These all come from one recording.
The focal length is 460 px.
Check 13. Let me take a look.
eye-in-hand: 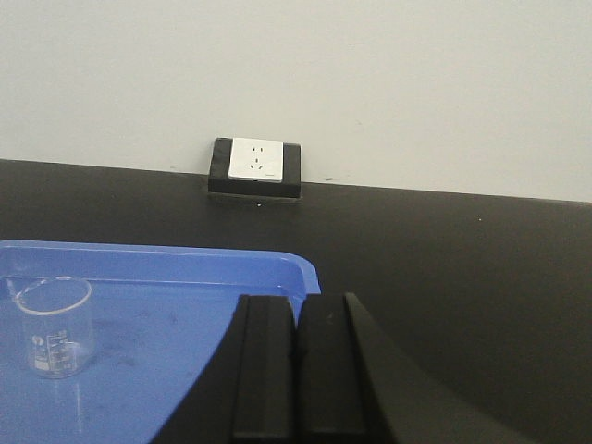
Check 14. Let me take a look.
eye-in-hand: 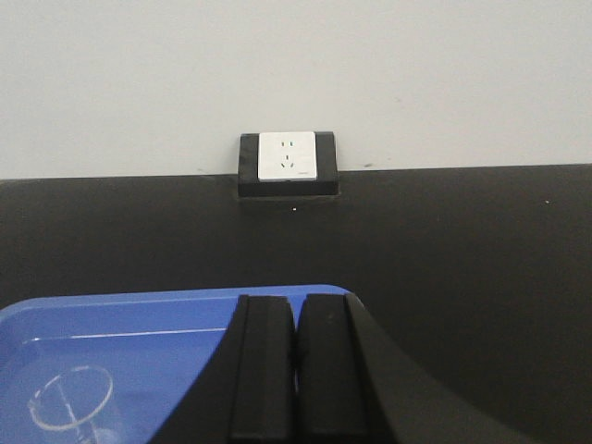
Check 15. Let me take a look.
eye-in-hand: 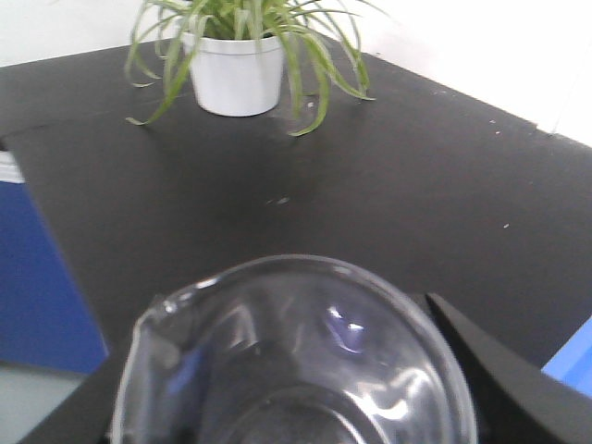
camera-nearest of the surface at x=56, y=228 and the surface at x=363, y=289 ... surface at x=363, y=289
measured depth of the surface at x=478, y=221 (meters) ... 0.58
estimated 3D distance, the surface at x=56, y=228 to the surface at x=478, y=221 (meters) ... 0.51
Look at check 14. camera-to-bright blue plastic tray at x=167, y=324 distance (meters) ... 0.42
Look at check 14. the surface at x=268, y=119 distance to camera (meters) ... 0.71
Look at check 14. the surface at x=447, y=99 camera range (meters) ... 0.70
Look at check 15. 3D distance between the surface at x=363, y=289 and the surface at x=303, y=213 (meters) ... 0.47
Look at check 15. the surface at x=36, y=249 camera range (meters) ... 0.84
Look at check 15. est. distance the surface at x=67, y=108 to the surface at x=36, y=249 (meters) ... 0.27
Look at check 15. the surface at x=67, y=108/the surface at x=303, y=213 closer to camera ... surface at x=303, y=213
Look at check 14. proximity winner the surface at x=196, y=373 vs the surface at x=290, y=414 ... surface at x=290, y=414
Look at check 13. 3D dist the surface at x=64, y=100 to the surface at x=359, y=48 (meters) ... 0.48
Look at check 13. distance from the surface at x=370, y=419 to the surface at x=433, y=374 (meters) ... 0.35
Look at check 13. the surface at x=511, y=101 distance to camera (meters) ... 0.78
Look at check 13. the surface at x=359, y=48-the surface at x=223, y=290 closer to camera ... surface at x=223, y=290
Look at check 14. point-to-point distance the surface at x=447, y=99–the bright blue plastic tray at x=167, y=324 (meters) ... 0.52
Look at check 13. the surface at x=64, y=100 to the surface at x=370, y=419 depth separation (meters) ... 0.68
